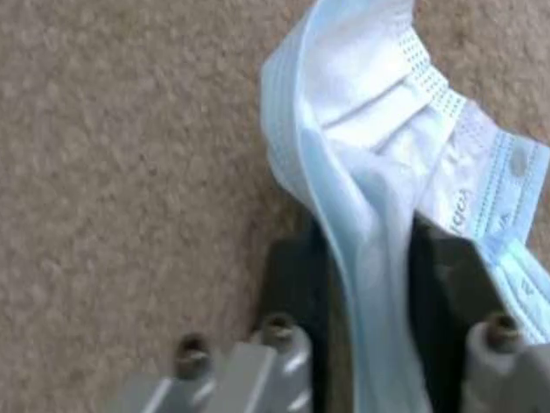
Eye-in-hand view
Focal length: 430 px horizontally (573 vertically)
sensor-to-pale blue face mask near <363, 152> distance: 12 cm
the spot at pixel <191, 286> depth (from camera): 11 cm
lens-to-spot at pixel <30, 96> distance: 12 cm
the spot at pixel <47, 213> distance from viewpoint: 11 cm
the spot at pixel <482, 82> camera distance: 14 cm
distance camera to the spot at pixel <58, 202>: 11 cm
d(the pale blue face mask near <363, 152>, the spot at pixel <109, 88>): 7 cm
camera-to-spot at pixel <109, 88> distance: 12 cm
